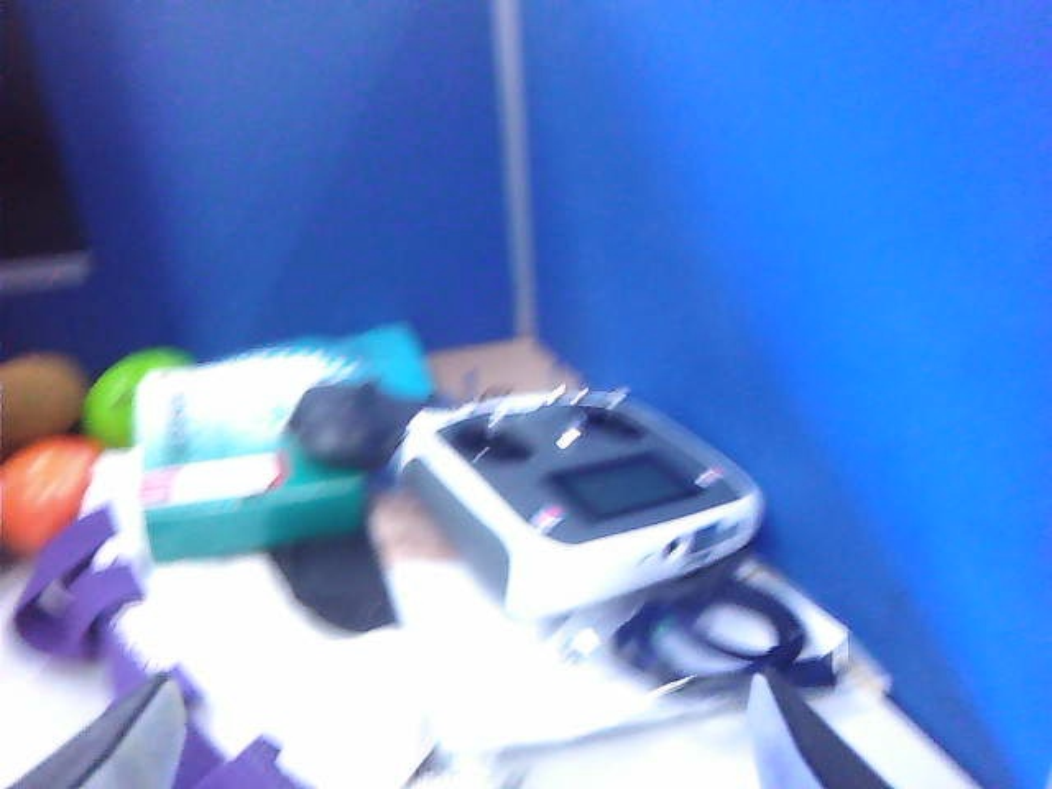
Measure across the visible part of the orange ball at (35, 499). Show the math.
Actual size: about 7.7 cm
Edges: (16, 553), (58, 436)
Apparent size = sqrt((58 - 16)^2 + (553 - 436)^2) = 124 px
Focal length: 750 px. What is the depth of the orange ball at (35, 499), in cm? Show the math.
Distance from the camera = focal length * actual size / apparent size = 750 * 7.7 / 124 = 46.6 cm
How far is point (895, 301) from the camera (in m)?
0.317
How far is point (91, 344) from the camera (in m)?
0.654
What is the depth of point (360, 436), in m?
0.400
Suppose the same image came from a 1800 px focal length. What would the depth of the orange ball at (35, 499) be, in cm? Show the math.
Distance from the camera = focal length * actual size / apparent size = 1800 * 7.7 / 124 = 111.8 cm
